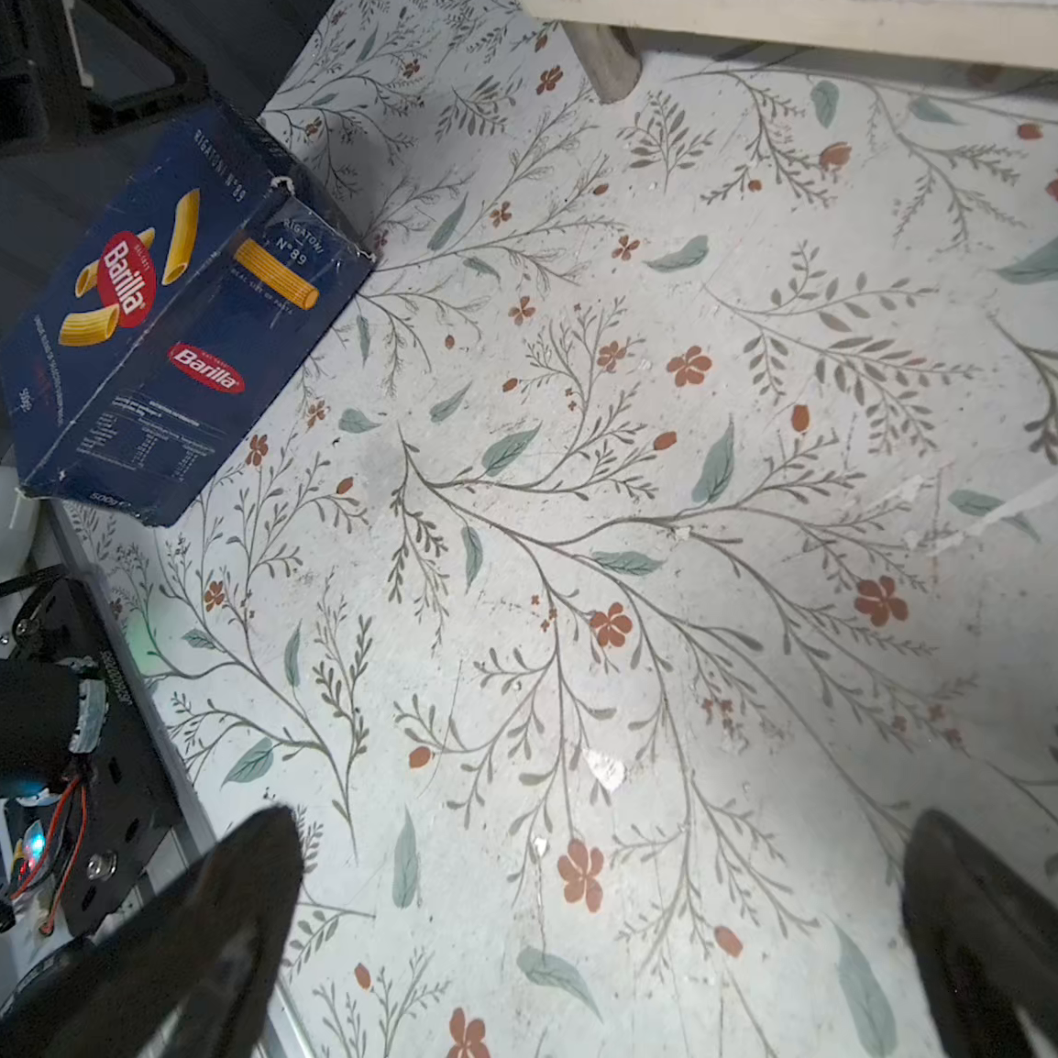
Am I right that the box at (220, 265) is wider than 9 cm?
yes
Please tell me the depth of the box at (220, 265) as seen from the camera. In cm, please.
29.8 cm
